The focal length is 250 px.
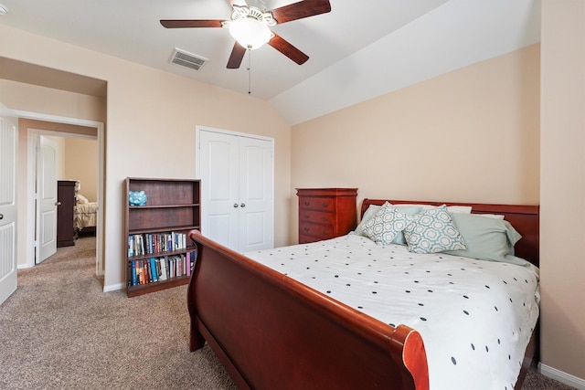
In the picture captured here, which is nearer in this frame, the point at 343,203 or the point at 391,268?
the point at 391,268

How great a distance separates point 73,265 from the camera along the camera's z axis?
3.73 meters

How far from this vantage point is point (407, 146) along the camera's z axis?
273 cm

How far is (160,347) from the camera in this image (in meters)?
1.79

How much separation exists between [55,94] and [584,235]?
5.00 metres

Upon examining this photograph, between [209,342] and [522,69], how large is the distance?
3.11 meters

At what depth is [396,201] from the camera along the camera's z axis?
275 centimetres

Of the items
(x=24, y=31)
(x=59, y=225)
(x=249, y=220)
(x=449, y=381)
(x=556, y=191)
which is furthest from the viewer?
(x=59, y=225)

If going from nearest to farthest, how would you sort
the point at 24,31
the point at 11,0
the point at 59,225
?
the point at 11,0 → the point at 24,31 → the point at 59,225

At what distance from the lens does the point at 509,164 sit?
2.05 m

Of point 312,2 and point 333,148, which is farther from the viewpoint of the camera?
point 333,148

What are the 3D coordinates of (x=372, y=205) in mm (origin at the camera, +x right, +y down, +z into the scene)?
(911, 125, 2793)

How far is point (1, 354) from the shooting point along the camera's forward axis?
1688 mm

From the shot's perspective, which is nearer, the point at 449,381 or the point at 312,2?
the point at 449,381

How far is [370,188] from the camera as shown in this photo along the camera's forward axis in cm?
310

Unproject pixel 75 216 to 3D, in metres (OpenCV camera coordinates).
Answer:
(-4.90, 0.47, 5.53)

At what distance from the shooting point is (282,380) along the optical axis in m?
0.95

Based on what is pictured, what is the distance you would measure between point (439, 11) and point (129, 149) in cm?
344

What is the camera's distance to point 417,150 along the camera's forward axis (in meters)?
2.65

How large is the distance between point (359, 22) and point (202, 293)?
260 centimetres

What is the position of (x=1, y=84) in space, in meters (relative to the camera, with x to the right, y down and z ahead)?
(-3.19, -1.21, 2.69)

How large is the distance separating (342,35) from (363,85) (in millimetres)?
766

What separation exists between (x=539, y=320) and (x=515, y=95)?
1707mm
